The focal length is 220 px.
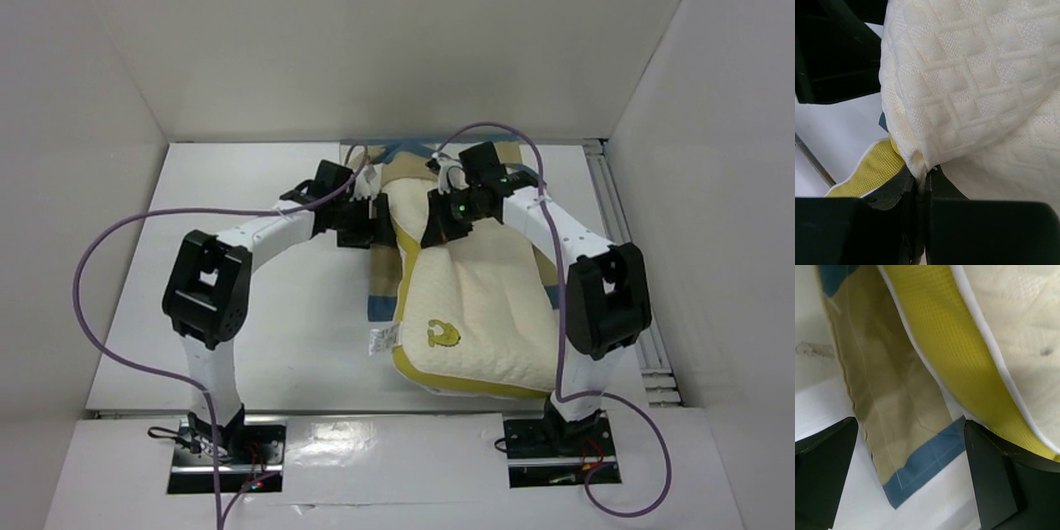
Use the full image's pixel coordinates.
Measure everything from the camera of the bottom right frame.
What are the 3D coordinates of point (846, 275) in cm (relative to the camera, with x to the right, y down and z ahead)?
(-6.1, -9.2, 15.9)

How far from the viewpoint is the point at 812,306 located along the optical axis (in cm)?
15.4

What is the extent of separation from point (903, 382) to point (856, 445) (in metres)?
0.076

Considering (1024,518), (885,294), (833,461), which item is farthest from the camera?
(885,294)

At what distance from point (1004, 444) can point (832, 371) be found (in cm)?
14.2

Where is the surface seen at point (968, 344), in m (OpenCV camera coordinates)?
(0.017, -0.022, 0.092)

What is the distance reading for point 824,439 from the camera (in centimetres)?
9.9

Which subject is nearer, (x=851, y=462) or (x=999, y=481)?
(x=999, y=481)

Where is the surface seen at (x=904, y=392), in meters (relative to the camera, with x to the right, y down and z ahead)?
(-0.024, -0.005, 0.220)

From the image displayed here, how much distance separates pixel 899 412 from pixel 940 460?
0.314 ft

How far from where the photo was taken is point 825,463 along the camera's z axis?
9.9cm

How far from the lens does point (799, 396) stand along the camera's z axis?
0.164 meters

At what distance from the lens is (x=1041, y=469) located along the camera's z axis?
0.224 feet

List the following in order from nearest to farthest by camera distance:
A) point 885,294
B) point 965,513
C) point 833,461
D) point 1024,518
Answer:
1. point 1024,518
2. point 833,461
3. point 885,294
4. point 965,513

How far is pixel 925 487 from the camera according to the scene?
0.274 meters

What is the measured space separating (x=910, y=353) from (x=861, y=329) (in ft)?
0.173

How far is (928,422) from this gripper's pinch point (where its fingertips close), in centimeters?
10.3

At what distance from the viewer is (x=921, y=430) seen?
246mm

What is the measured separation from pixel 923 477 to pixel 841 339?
18.7cm

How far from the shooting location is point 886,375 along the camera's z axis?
0.665 feet

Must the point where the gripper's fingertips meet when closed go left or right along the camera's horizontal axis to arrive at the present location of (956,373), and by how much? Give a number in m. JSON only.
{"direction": "right", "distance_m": 0.027}

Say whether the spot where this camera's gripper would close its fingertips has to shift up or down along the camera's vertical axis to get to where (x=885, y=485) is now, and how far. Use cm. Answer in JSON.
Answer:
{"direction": "down", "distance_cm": 8.1}

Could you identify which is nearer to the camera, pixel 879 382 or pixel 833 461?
pixel 833 461

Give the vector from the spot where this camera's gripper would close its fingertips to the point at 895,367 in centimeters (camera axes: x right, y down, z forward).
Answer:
(-1.8, -4.6, 5.8)

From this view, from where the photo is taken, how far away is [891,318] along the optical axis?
19.1cm

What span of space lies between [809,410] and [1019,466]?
0.162 m

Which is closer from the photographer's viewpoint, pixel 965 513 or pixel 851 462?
pixel 851 462
